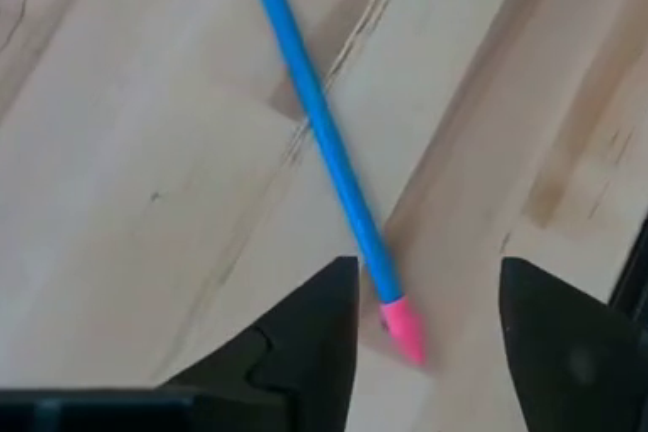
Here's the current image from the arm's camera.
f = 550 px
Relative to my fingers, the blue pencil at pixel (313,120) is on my left.
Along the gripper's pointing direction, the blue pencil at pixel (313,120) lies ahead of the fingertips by 8.8 centimeters.
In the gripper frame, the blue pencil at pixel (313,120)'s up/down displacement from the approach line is 1.4 centimeters up.
